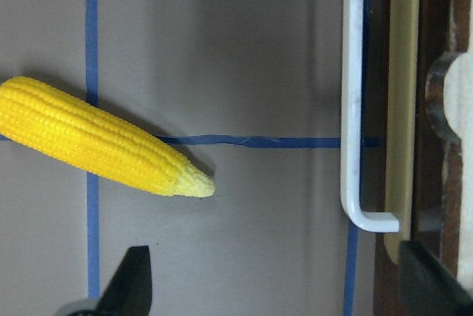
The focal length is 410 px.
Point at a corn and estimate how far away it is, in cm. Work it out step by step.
Location: (41, 118)
Edges: (82, 169), (106, 112)
Size in the image = √((106 - 82)² + (169 - 112)²) = 62 px
Physical size ≈ 4.9 cm
Distance from the camera = focal length · physical size / size in the image = 410 · 4.9 / 62 = 32.4 cm
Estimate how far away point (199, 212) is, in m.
0.394
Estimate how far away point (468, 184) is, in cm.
23.6
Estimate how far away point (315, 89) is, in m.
0.388
